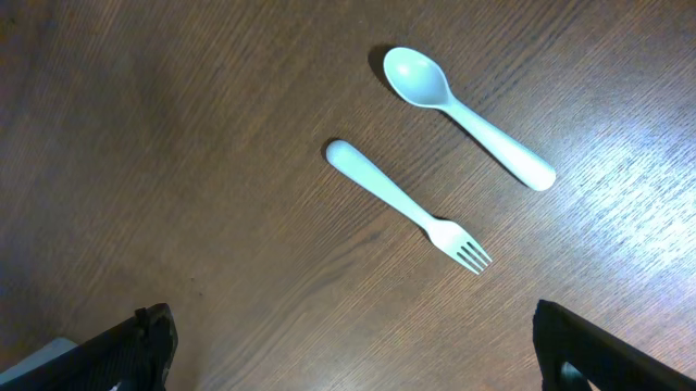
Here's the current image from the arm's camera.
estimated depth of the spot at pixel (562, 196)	279 millimetres.
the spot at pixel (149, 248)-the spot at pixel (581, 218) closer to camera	The spot at pixel (581, 218).
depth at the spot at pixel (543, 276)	298 millimetres.
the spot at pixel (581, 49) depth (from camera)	249 millimetres.
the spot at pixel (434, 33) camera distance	256 millimetres.
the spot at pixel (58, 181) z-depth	321 millimetres.
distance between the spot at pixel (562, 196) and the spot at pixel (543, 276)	71 millimetres.
